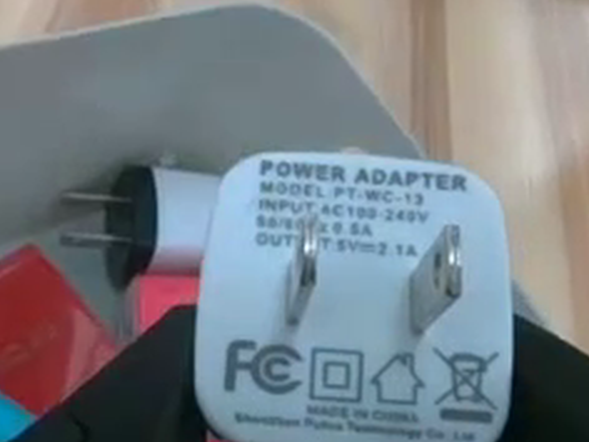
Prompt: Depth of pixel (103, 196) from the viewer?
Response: Approx. 9.1 in

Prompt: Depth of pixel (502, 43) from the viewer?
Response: Approx. 15.7 in

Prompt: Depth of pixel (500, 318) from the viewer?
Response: Approx. 3.4 in

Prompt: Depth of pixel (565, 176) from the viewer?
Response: Approx. 14.3 in

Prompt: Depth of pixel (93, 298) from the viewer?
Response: Approx. 9.1 in

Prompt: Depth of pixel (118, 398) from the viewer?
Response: Approx. 3.0 in

